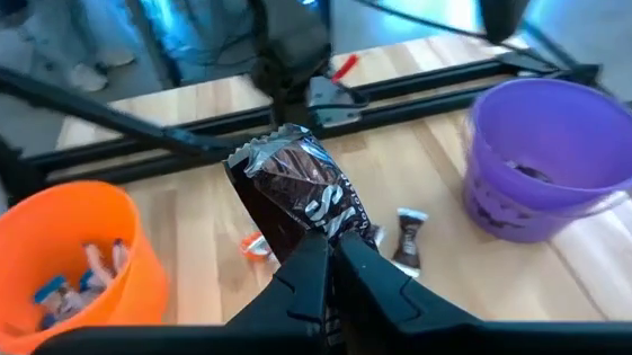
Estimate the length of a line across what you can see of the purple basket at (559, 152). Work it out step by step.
Actual size ≈ 15.2 cm
Edge pixels: (554, 233), (568, 83)
Size in pixels = √((568 - 554)² + (233 - 83)²) = 151 px
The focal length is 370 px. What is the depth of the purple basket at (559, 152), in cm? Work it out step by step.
Depth = focal length × actual size / size in pixels = 370 × 15.2 / 151 = 37.2 cm
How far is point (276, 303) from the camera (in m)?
0.065
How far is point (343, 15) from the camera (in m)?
2.116
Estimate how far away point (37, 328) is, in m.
0.336
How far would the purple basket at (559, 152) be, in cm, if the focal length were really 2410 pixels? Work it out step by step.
Depth = focal length × actual size / size in pixels = 2410 × 15.2 / 151 = 242.6 cm
